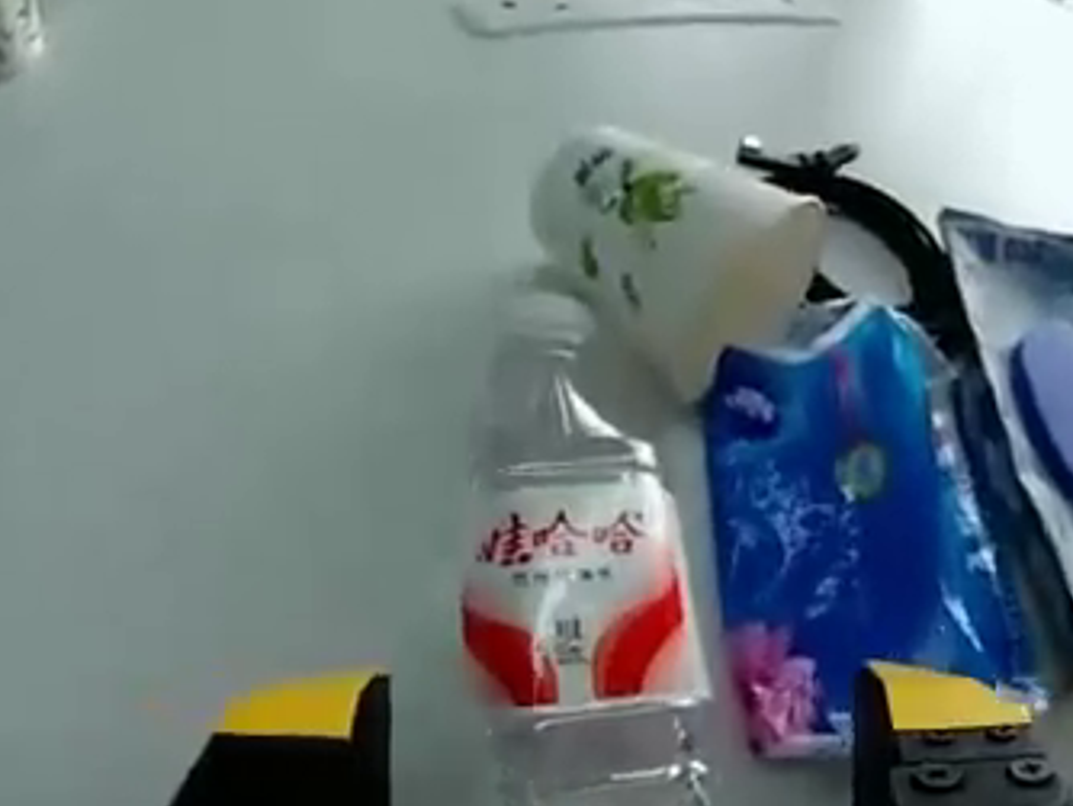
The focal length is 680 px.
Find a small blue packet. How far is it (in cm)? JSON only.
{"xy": [849, 544], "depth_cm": 18.7}
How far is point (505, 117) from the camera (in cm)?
30.4
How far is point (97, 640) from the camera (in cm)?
14.9
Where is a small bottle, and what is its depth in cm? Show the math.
Location: (579, 634)
Opposite edges: (468, 648), (692, 622)
Apparent span = √((692 - 468)² + (648 - 622)²) = 226 px
Real span ≈ 4.5 cm
Depth = focal length · real span / apparent span = 680 · 4.5 / 226 = 13.5 cm
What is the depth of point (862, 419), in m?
0.20
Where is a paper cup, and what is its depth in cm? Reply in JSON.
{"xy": [685, 248], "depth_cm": 18.4}
